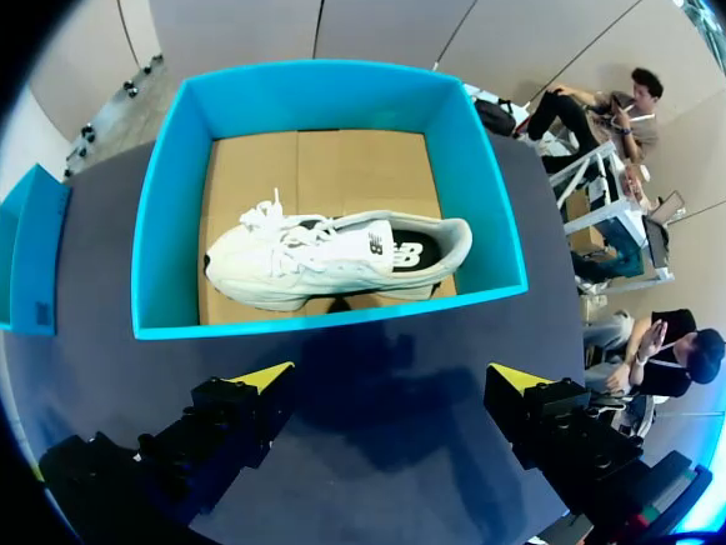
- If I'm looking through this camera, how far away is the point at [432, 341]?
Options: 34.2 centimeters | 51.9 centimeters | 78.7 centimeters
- 34.2 centimeters
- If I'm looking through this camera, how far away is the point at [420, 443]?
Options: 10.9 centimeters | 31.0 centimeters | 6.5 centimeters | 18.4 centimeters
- 31.0 centimeters
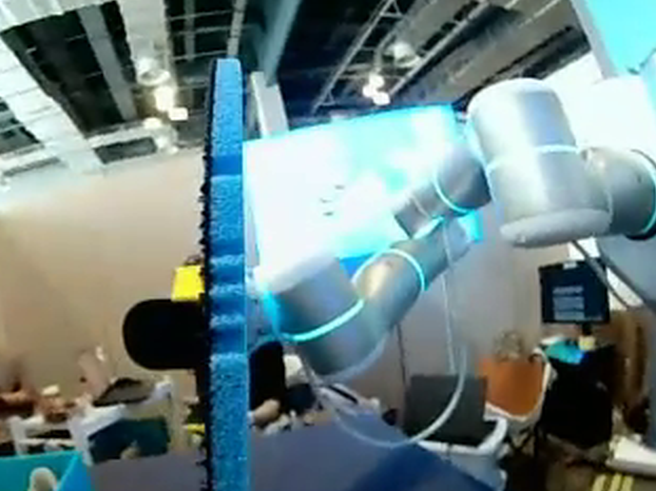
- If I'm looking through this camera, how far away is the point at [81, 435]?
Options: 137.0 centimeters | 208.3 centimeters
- 137.0 centimeters
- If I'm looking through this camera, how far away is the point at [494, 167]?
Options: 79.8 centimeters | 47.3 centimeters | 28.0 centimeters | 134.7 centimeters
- 47.3 centimeters
